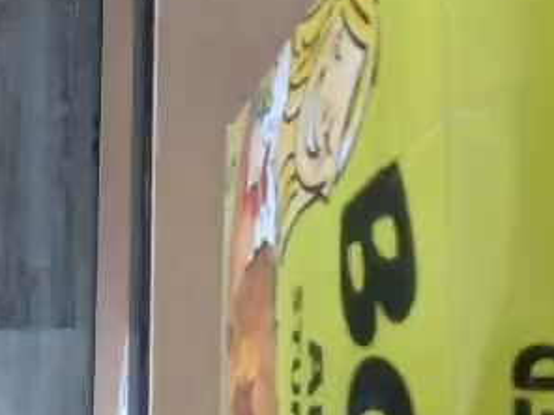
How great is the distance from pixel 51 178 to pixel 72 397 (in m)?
0.193

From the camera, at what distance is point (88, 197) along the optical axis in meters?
0.997

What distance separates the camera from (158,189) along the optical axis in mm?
272

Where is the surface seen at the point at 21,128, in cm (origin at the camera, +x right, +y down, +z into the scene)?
(-22.9, -7.1, 99.8)

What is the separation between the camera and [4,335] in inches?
37.78

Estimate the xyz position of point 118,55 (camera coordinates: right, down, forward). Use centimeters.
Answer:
(-13.5, -13.0, 95.2)

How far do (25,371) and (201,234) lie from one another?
2.384 ft

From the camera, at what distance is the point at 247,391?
0.219 m

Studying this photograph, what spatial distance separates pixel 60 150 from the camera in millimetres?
1000

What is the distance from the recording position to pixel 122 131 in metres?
0.936

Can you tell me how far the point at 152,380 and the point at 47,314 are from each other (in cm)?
72.9

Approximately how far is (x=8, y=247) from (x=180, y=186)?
2.411ft

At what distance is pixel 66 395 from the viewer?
0.960 metres

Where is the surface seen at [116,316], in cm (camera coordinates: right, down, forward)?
(-13.0, 8.9, 91.1)

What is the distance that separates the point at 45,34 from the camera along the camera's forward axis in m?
1.019

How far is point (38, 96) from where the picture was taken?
100.6cm

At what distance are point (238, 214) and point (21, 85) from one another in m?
0.802
